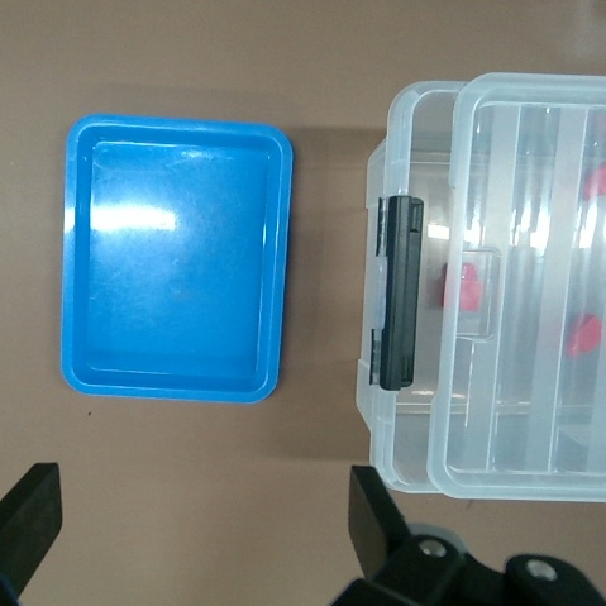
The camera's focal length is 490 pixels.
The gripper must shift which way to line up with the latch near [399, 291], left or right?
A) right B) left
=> A) right
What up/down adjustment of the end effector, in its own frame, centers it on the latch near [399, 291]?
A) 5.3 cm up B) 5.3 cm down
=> A) 5.3 cm up
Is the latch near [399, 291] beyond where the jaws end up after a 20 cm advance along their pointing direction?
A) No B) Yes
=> B) Yes
